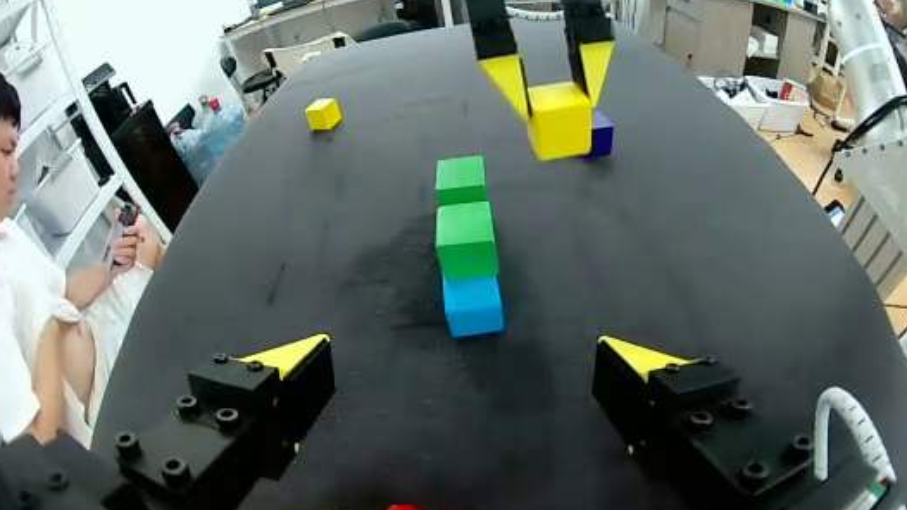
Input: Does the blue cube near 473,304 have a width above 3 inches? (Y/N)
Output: N
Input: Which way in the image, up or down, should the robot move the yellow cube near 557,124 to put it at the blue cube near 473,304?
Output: down
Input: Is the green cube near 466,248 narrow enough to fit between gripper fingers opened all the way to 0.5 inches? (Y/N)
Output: N
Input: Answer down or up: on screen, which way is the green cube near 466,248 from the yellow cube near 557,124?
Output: down
